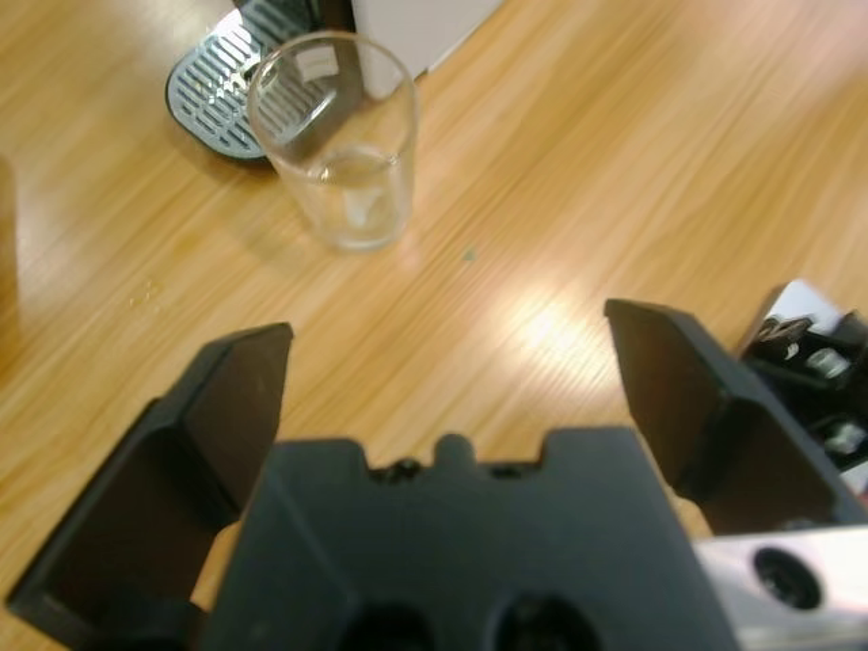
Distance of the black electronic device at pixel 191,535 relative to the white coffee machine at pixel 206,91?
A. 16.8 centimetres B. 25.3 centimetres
B. 25.3 centimetres
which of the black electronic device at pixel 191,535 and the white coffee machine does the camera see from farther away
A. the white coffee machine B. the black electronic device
A. the white coffee machine
